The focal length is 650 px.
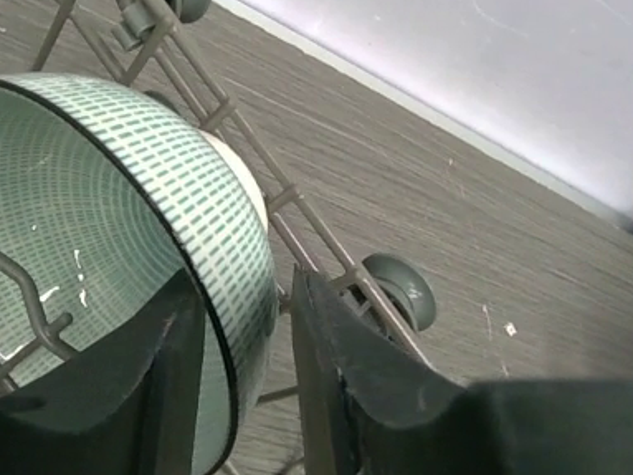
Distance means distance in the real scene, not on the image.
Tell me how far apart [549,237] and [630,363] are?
0.088 meters

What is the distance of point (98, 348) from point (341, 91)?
0.267 meters

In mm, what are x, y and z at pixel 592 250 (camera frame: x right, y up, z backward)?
(173, -8, -426)

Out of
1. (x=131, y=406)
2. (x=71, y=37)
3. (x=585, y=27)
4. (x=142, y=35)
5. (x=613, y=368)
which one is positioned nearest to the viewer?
(x=131, y=406)

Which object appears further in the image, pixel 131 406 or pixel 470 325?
pixel 470 325

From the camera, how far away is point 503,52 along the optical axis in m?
0.366

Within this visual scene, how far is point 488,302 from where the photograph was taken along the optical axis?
35.1 cm

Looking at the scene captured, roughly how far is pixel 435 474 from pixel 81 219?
147 millimetres

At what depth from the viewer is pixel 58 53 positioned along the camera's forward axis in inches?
9.80

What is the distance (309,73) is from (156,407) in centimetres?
27.2

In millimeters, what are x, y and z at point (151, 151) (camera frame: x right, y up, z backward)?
(-33, 17, -125)

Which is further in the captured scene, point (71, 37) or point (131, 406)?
point (71, 37)

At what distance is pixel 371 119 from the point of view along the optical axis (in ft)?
1.137

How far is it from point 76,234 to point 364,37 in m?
0.232

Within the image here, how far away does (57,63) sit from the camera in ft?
0.811

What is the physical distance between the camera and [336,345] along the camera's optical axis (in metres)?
0.097

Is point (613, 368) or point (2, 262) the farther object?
point (613, 368)

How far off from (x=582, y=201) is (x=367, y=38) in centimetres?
20.6

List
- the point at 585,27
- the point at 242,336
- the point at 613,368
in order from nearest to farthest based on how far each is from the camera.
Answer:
1. the point at 242,336
2. the point at 585,27
3. the point at 613,368

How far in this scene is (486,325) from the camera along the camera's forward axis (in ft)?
1.129

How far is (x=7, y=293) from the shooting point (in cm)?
18.6

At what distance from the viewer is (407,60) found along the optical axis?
14.63 inches

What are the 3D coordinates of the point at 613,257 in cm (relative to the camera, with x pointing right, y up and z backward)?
(19.1, -1.2, -43.8)
